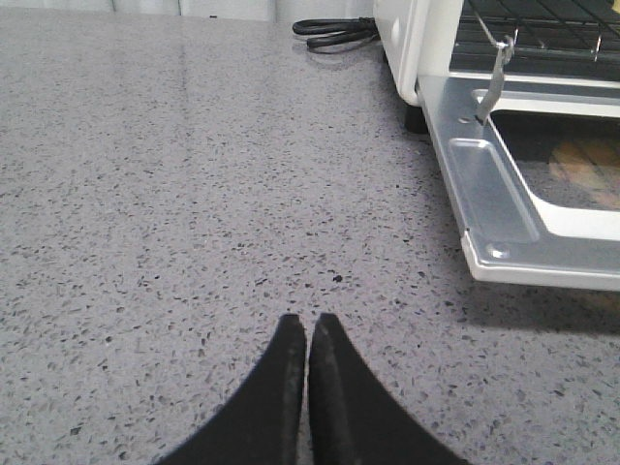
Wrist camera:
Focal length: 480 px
Query: What's the camera depth reading for the surface at (470, 180)? Tell me briefly.
Result: Roughly 19.7 centimeters from the viewpoint.
Query: Is it the case that the surface at (32, 414) is closer to the camera than the surface at (310, 249)?
Result: Yep.
Query: From this vantage point, how far off is the surface at (399, 125)? Tell me briefly.
Result: Estimated at 32.7 centimeters.
Query: which one closer to camera, the surface at (116, 279) or the surface at (299, 353)? Answer in a sentence.
Result: The surface at (299, 353) sits closer.
Query: From this vantage point, how far off is the surface at (31, 119)? Tell me briefly.
Result: About 31.5 centimeters.
